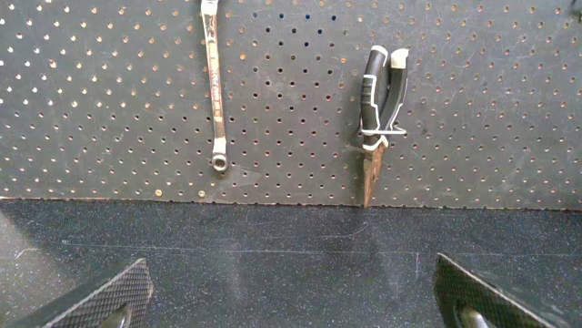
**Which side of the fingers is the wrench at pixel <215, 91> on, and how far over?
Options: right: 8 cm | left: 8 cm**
left: 8 cm

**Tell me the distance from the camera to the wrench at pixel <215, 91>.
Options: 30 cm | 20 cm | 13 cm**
30 cm

